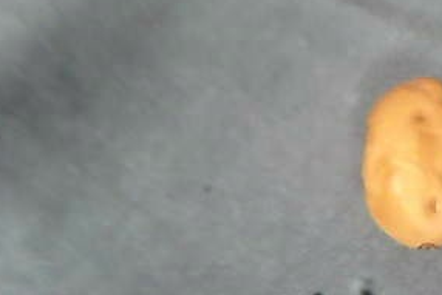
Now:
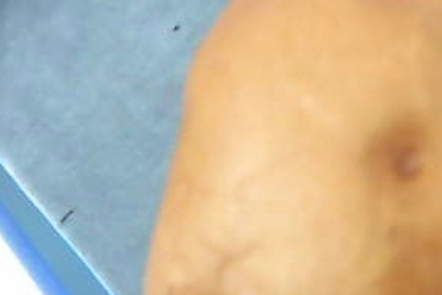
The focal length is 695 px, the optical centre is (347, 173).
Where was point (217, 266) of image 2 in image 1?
moved
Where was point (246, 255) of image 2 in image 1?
moved
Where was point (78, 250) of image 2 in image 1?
out of view
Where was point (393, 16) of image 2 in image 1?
moved
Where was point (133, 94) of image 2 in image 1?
out of view
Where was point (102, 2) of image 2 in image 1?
out of view
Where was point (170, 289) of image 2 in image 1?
moved
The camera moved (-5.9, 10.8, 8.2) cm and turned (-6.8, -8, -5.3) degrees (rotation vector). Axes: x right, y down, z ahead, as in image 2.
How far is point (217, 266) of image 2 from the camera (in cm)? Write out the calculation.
In image 1: it moved, so can't triangulate
Depth by eye ≈ 7.9 cm
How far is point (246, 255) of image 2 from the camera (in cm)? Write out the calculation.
In image 1: it moved, so can't triangulate
Depth by eye ≈ 7.7 cm
